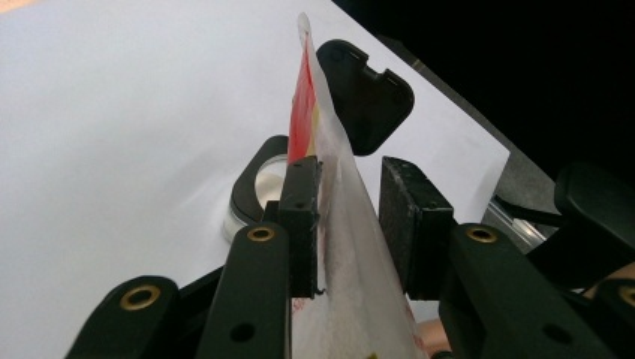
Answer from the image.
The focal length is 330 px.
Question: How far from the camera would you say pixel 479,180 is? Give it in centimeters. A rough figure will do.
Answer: 42 centimeters.

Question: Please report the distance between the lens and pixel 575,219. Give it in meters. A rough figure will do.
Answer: 0.33 meters.

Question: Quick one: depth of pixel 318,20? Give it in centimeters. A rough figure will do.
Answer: 44 centimeters.

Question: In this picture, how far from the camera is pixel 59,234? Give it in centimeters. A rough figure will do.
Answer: 24 centimeters.

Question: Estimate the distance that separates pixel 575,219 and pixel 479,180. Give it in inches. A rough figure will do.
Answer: 4 inches.

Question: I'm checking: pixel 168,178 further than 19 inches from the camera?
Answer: No.

